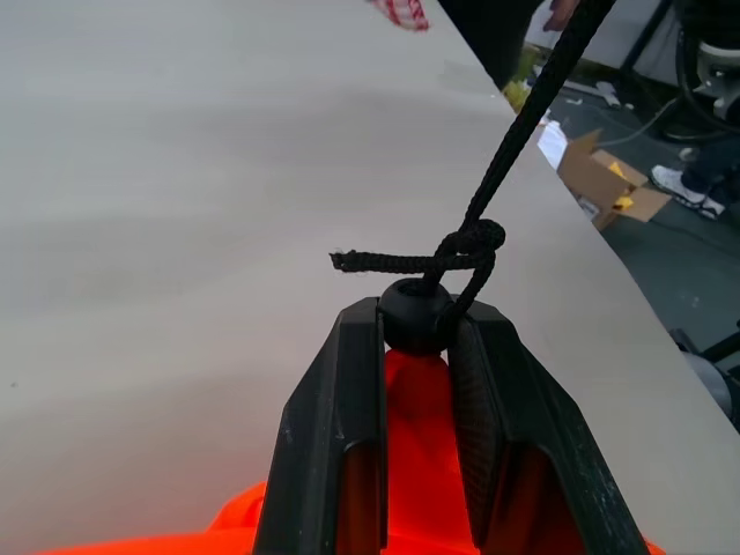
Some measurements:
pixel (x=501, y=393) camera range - 6.8cm
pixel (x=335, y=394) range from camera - 6.7cm
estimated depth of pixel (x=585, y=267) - 25.0cm
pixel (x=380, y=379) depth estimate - 7.0cm
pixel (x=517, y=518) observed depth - 6.5cm
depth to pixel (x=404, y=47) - 40.1cm
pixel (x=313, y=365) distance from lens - 7.7cm
